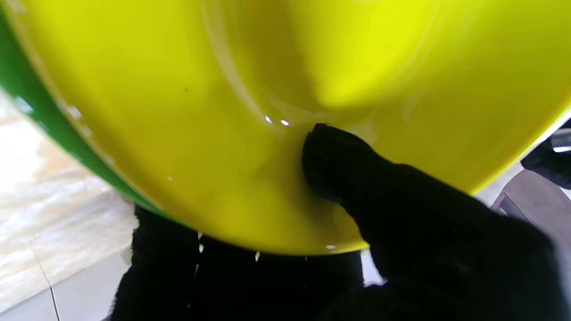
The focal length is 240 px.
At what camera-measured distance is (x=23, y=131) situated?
0.380ft

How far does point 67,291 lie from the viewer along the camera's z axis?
43.5cm

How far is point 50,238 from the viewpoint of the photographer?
241mm

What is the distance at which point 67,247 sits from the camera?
0.292 m

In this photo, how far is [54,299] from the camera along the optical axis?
427mm

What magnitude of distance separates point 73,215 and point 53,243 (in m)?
0.070

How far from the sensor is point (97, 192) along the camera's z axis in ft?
0.694

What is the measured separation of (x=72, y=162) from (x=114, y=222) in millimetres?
179

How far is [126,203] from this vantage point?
270 millimetres

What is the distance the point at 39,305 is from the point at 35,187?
44.1 centimetres

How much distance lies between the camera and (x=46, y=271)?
33.1cm

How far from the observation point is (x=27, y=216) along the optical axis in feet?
0.596

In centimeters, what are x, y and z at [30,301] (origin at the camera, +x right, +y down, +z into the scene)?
(-43.2, 25.0, 41.9)

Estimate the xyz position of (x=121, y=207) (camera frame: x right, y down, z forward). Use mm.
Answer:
(-172, 53, 271)

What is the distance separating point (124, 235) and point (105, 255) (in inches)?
4.33

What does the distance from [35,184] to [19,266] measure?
193 mm

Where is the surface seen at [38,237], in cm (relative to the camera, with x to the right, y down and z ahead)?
(-22.2, 7.3, 22.4)
